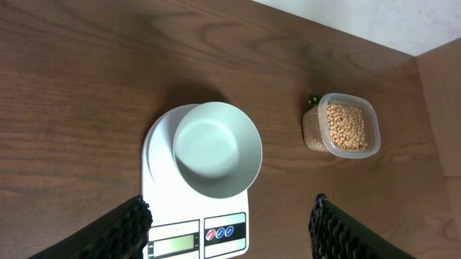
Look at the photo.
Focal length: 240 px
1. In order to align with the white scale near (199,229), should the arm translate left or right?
left
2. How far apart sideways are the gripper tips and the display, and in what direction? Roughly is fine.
8 cm left
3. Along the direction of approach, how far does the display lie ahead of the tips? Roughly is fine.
13 cm
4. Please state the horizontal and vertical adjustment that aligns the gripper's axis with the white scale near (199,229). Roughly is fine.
4 cm left, 19 cm down
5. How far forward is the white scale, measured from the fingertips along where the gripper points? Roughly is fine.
15 cm
